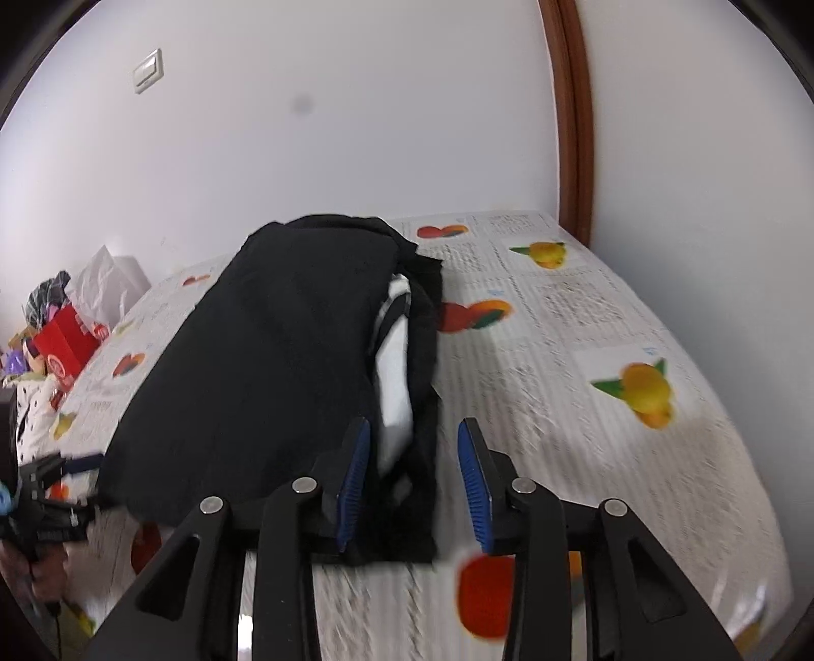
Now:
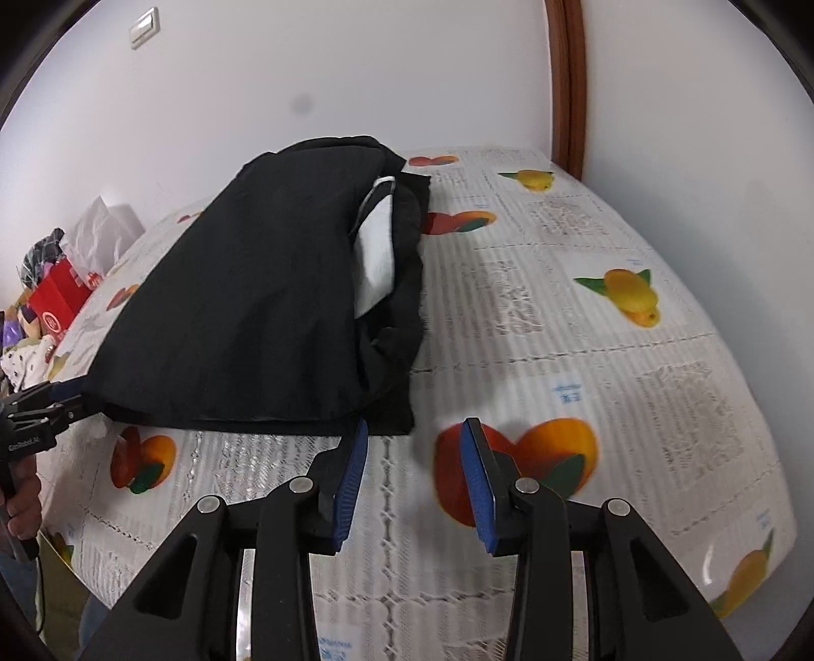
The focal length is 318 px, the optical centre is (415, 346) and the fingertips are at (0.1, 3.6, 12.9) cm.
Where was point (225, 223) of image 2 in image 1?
[235, 310]
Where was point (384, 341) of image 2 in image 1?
[408, 502]
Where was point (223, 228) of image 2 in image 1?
[233, 315]
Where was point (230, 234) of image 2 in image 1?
[242, 325]
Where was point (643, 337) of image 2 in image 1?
[657, 441]
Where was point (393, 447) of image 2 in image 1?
[417, 574]
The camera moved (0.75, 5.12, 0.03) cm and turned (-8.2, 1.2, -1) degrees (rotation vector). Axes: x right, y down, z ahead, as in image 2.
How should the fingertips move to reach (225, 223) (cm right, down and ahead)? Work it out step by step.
Match in image 1: (235, 310)
Lens distortion: too large to triangulate
Depth by eye ≈ 22.6 cm
Right of the camera ≈ -16.6 cm
Down from the camera ≈ -10.7 cm
From the fingertips = (right, down, depth) − fingertips = (-16.6, -10.7, 22.6) − (0.1, 3.6, 12.9) = (-16.7, -14.3, 9.7) cm
Would the fingertips close on that exact spot? no
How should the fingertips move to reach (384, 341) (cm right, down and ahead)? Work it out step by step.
Match in image 1: (408, 502)
Lens distortion: too large to triangulate
Depth by eye ≈ 14.3 cm
Right of the camera = (x − centre x) × depth ÷ focal length = (384 − 415) × 14.3 ÷ 318 = -1.4 cm
Down from the camera = (y − centre y) × depth ÷ focal length = (341 − 346) × 14.3 ÷ 318 = -0.2 cm
From the fingertips = (right, down, depth) − fingertips = (-1.4, -0.2, 14.3) − (0.1, 3.6, 12.9) = (-1.5, -3.8, 1.4) cm
Would the fingertips close on that exact spot? no
